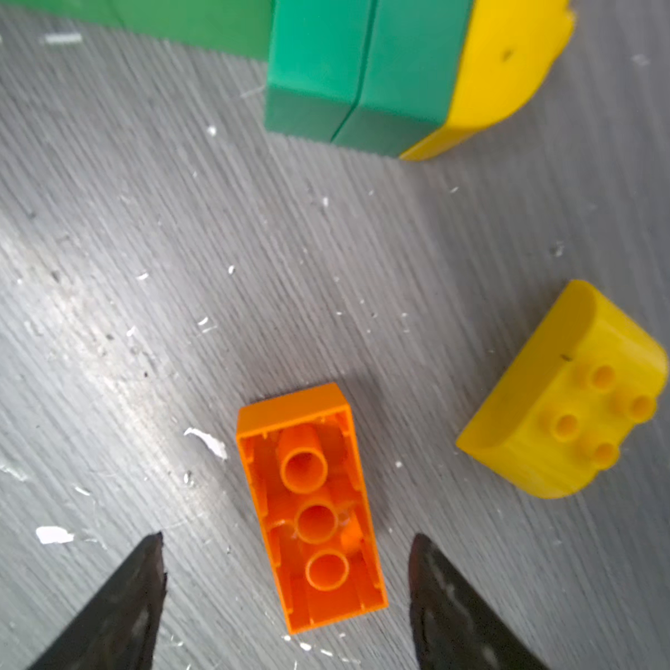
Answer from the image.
Looking through the wrist camera, the vertical separation between the gripper's forward line and the orange lego brick located at (295, 431) is 19 millimeters up.
